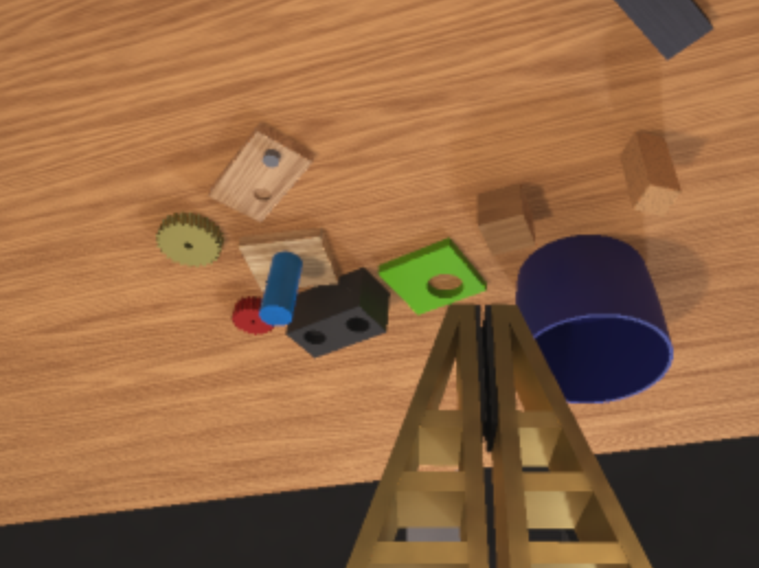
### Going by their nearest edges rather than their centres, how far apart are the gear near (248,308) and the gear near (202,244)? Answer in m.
0.060

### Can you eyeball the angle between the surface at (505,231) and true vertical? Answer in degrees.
88

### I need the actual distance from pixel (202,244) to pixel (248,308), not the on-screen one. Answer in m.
0.087

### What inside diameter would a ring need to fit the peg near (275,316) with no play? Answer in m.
0.026

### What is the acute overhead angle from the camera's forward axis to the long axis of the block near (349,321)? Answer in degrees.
52

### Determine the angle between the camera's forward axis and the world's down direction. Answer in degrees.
50

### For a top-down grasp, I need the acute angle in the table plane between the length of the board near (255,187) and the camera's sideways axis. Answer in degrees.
55

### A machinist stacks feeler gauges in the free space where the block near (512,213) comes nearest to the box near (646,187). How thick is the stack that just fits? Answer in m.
0.077

